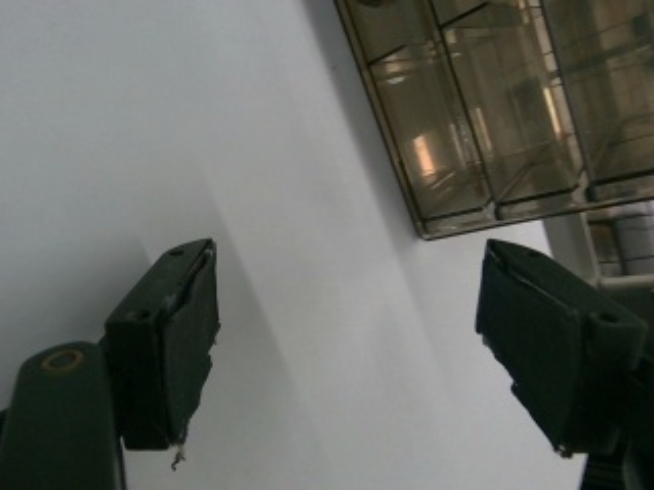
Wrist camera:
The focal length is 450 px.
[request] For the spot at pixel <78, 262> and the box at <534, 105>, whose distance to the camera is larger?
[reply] box at <534, 105>
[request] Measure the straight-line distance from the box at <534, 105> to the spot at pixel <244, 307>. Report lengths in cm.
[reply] 12.4
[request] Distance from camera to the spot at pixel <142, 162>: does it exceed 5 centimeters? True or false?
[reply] True
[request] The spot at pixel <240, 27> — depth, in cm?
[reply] 14.5
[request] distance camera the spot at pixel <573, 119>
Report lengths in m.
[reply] 0.156
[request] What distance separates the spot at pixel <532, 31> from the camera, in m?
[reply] 0.152
